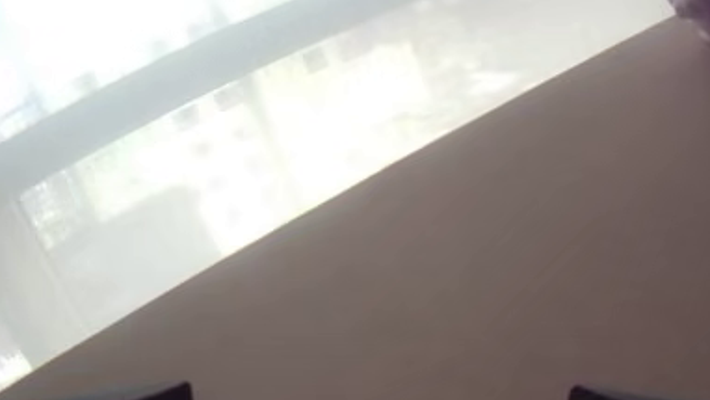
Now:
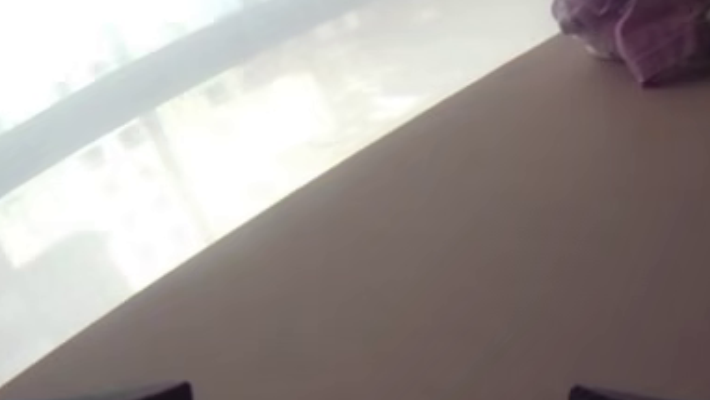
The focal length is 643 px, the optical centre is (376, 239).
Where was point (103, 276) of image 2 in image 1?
[192, 233]
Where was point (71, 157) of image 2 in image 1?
[167, 115]
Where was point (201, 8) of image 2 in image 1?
out of view
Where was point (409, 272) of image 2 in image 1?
[515, 248]
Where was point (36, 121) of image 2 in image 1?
[132, 78]
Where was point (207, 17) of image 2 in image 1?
out of view
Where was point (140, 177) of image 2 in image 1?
[236, 139]
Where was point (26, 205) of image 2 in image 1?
[119, 161]
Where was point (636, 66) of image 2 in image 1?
out of view
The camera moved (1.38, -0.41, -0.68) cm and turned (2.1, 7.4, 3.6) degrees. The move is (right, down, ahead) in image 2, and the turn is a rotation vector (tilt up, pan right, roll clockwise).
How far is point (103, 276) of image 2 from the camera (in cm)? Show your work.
In image 1: (192, 233)
Lens distortion: too large to triangulate
Estimated depth: about 69.3 cm
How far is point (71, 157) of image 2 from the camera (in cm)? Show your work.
In image 1: (167, 115)
Lens distortion: too large to triangulate
Estimated depth: about 66.2 cm
